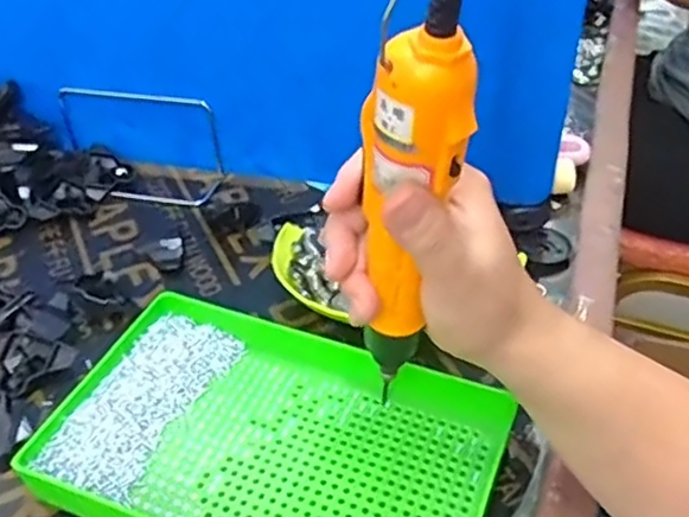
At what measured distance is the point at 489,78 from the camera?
540 millimetres

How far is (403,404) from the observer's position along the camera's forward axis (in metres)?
0.442

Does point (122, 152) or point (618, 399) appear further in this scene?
point (122, 152)

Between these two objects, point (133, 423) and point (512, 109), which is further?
point (512, 109)

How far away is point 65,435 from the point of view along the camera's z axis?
1.351 feet

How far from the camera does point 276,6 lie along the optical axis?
0.562m

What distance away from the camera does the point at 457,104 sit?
0.264m

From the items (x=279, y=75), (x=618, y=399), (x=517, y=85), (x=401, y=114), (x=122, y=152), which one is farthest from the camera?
(x=122, y=152)

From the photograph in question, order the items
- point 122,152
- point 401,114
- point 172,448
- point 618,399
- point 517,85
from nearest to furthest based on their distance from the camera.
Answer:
point 401,114, point 618,399, point 172,448, point 517,85, point 122,152

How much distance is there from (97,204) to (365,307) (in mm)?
370

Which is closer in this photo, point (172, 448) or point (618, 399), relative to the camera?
point (618, 399)

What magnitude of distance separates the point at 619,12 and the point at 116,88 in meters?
0.604

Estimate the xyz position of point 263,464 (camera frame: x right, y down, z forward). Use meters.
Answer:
(-0.047, 0.119, 0.414)

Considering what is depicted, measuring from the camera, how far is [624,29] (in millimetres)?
837

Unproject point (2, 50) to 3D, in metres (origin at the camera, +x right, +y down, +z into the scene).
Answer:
(-0.304, -0.185, 0.638)

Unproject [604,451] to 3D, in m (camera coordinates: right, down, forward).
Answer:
(0.124, 0.092, 0.343)

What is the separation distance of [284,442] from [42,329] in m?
0.206

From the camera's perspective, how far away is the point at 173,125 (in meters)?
0.634

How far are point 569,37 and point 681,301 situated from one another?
593 millimetres

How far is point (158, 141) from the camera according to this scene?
652mm

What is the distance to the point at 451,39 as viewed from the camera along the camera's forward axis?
252 millimetres

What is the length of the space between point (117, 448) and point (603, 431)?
0.873 ft

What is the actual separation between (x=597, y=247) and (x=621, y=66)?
1.019ft
